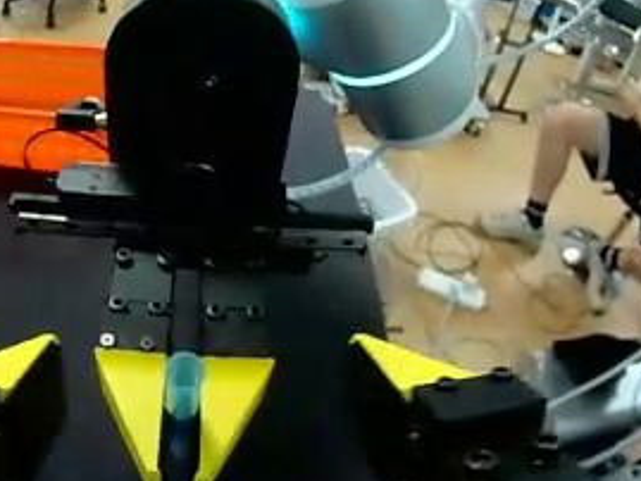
What's the z-distance of the point at [563, 301] from the camera?
A: 0.81 m
B: 0.39 m
C: 3.57 m
D: 1.70 m
D
What's the z-distance of the point at [451, 246] from the camera?
A: 3.56 m
B: 2.49 m
C: 1.74 m
C
What's the z-distance of the point at [213, 439] from the camera?
A: 0.07 m
B: 0.13 m
C: 0.41 m
D: 0.23 m
B
What's the z-distance of the point at [589, 203] from the camera?
A: 1.37 m
B: 2.23 m
C: 0.85 m
B
What's the z-distance of the point at [122, 198] from the camera?
A: 0.17 m
B: 0.28 m
A
What's the z-distance of the point at [372, 365] from the camera?
A: 0.06 m
B: 0.11 m
B
